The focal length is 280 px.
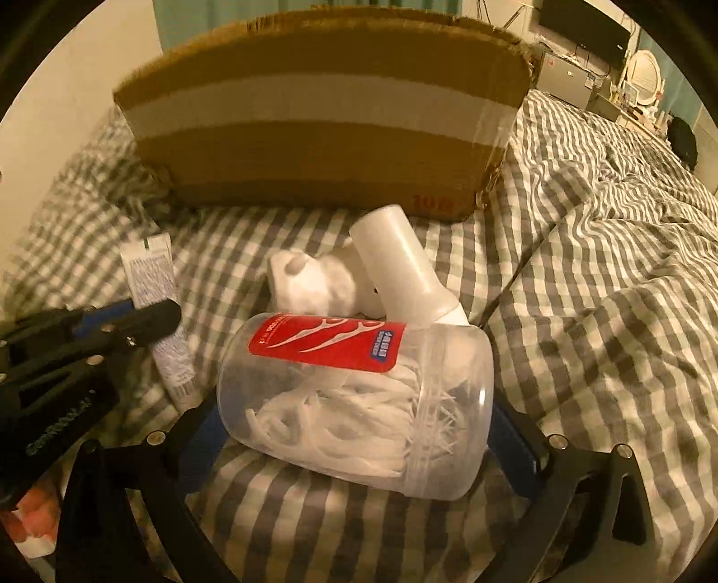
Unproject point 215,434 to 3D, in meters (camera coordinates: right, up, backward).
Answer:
(-0.051, -0.051, -0.080)

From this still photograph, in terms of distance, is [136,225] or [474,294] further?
[136,225]

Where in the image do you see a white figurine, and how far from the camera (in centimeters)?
(313, 282), 14.2 centimeters

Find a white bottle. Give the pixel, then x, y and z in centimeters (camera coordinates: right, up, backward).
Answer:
(399, 268), at (1.9, 1.1, -13.5)

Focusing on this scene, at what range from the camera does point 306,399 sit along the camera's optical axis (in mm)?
87

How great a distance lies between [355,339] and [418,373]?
0.025m

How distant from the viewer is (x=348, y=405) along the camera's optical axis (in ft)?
0.270

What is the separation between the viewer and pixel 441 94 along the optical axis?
0.375 feet

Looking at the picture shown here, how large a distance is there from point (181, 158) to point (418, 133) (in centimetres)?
16.7

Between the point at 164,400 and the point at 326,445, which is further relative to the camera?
the point at 164,400

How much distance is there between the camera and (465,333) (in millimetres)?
92

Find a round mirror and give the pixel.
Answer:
(646, 70)

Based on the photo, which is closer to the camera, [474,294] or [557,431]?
[557,431]

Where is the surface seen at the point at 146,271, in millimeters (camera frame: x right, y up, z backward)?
(-113, 12, -116)

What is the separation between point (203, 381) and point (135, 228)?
16.7 centimetres

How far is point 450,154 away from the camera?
0.489 ft

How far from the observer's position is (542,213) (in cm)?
19.6

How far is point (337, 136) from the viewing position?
14.7cm

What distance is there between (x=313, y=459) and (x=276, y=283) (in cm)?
8.7

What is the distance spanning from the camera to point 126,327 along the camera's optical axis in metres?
0.093
